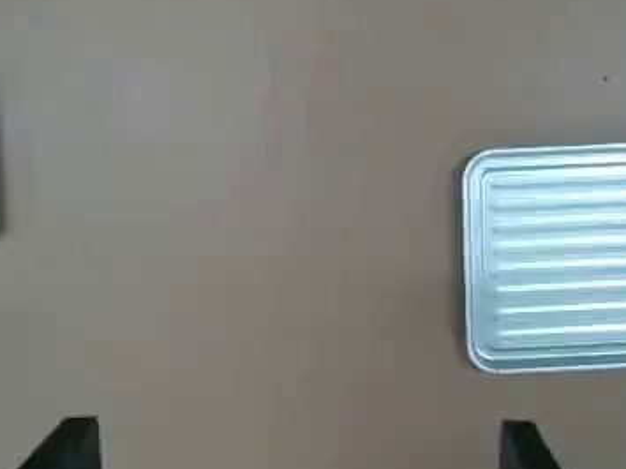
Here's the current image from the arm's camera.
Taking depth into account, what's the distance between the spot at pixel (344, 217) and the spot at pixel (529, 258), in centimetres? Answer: roughly 16.7 cm
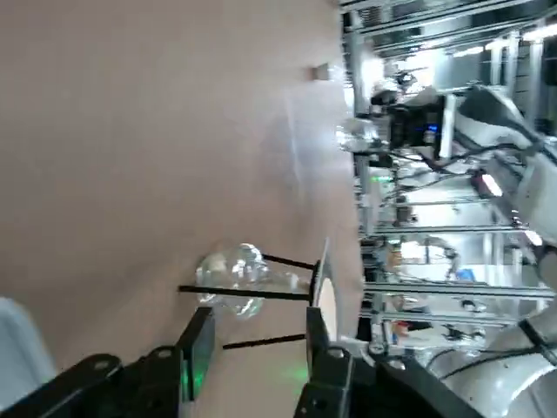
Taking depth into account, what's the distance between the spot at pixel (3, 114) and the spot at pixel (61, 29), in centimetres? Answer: roughly 7.3 cm
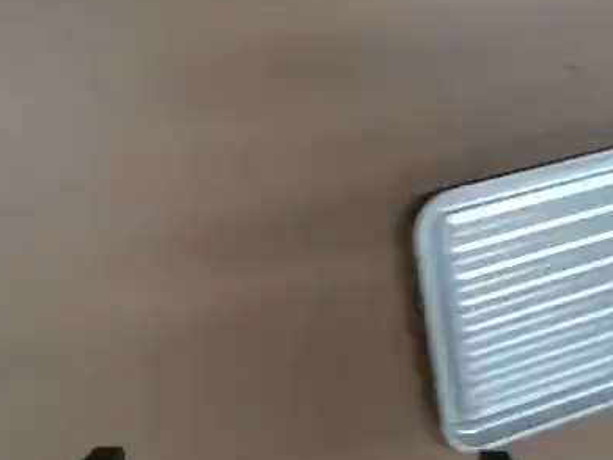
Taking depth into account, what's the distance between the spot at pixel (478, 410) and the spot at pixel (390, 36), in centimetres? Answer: roughly 26.9 cm
